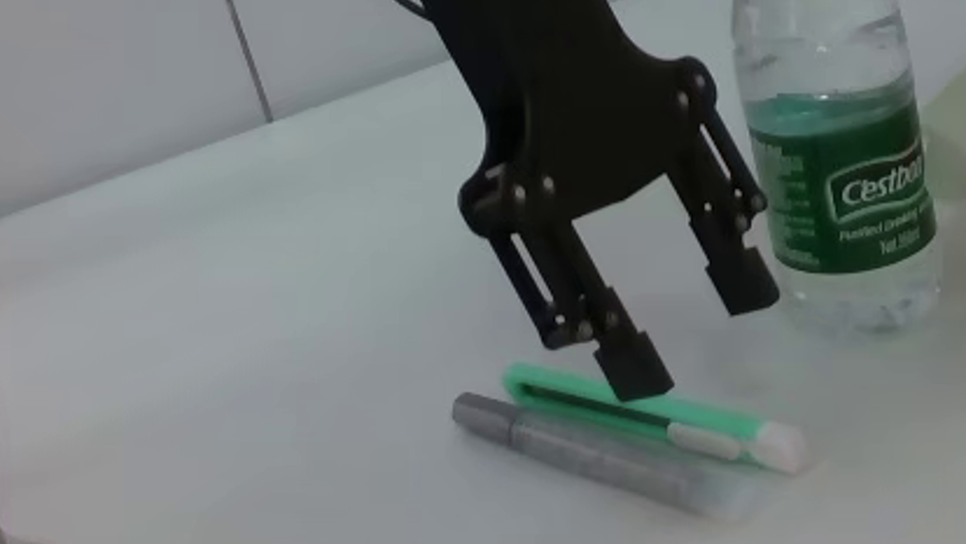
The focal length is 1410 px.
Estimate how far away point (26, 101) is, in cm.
89.7
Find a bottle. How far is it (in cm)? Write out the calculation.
Pixel: (817, 19)
Edges: (743, 97), (911, 69)
Size in the image = sqrt((911 - 743)**2 + (97 - 69)**2) = 170 px
Physical size ~ 5.7 cm
Distance from the camera = focal length * physical size / size in the image = 1410 * 5.7 / 170 = 47.3 cm
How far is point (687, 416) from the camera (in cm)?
45.9
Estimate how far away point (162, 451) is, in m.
0.551
